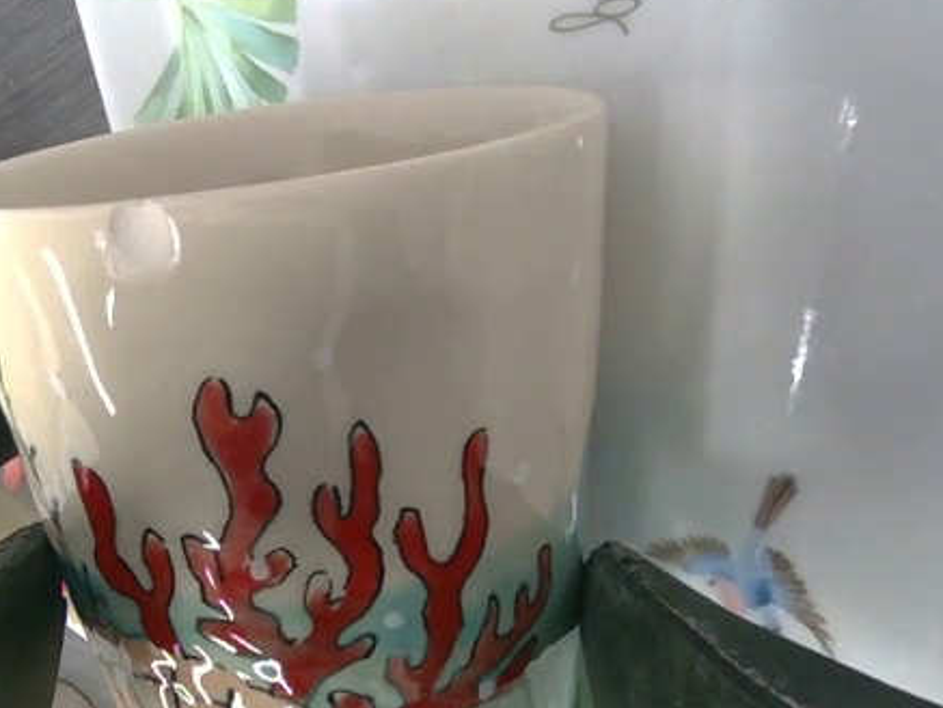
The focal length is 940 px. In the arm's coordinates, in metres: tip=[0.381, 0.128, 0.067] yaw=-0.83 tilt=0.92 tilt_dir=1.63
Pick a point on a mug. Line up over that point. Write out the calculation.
Mug: at (279, 292)
Going straight down, the gripper lands at: (327, 558)
Gap right in the picture ≈ 0.025 m (as if seen from straight overhead; perspective puts the point's pixel left of the landing spot)
Gap up in the picture ≈ 0.050 m
Picture right, in the arm's axes = (cos(yaw), sin(yaw)) = (cos(-0.83), sin(-0.83)) = (0.675, -0.738)
Picture up, in the arm's axes = (-sin(yaw), cos(yaw)) = (0.738, 0.675)
Move = gap right × picture right + gap up × picture up = 0.025 × (0.675, -0.738) + 0.050 × (0.738, 0.675) = (0.054, 0.015) m
New position = tip + move = (0.381, 0.128) + (0.054, 0.015) = (0.435, 0.143) m
Length of the move = √(0.054² + 0.015²) = 0.056 m
Already lined up (within 0.02 m)? 0.056 ≥ 0.02, so no
